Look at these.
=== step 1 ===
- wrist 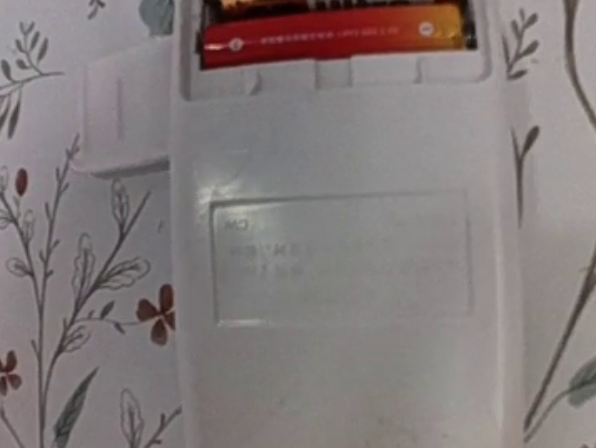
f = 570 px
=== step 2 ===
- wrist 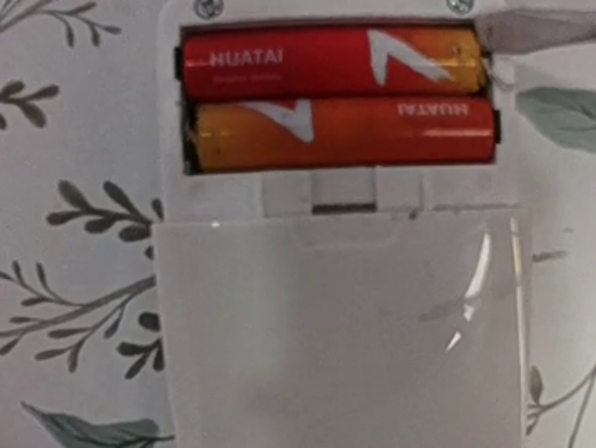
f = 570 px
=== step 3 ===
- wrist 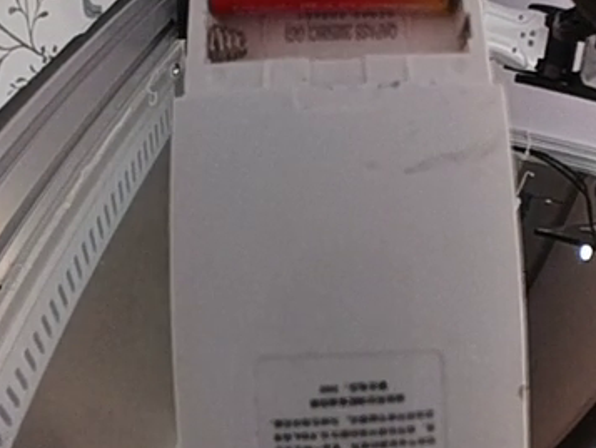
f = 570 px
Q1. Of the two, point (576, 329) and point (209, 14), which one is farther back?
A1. Point (576, 329) is further.

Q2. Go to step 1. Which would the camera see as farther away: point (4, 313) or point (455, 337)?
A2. Looks like point (4, 313).

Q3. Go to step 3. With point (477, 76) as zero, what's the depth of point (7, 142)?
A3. 146 mm.

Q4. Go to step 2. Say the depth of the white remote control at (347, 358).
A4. 78 mm, roughly.

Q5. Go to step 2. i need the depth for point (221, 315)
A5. Close to 78 mm.

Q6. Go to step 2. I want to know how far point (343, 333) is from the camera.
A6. About 78 mm from the camera.

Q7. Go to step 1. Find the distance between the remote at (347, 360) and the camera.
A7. 78 mm, roughly.

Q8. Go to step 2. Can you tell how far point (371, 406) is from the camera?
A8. Estimated at 78 mm.

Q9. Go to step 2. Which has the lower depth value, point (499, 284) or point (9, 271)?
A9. The nearer one is point (499, 284).

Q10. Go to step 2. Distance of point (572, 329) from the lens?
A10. Looks like 93 mm.

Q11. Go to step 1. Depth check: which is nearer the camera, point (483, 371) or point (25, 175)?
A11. Pretty sure it's point (483, 371).

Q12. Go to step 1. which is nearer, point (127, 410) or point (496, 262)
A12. That would be point (496, 262).

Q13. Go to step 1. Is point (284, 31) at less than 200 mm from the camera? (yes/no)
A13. yes

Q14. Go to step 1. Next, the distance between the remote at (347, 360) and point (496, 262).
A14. Close to 25 mm.

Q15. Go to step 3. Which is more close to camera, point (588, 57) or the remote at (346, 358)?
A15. The remote at (346, 358), it seems.

